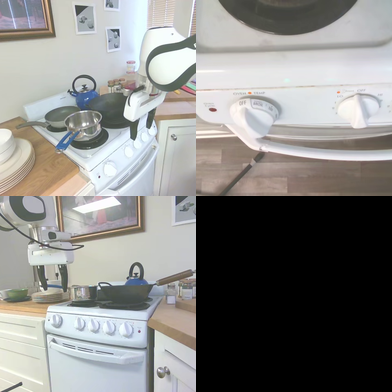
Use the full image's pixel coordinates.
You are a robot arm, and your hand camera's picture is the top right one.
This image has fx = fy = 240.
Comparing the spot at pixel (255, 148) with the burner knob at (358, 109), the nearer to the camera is the burner knob at (358, 109).
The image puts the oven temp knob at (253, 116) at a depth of 292 millimetres.
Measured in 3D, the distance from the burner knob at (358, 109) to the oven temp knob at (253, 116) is 123 millimetres.
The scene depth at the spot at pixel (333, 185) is 1154 millimetres.
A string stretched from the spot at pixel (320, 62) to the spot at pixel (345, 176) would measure 1012 millimetres.
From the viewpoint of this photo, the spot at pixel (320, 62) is 259 millimetres away.
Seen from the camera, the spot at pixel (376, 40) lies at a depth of 271 millimetres.
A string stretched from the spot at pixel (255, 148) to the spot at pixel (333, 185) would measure 866 millimetres.
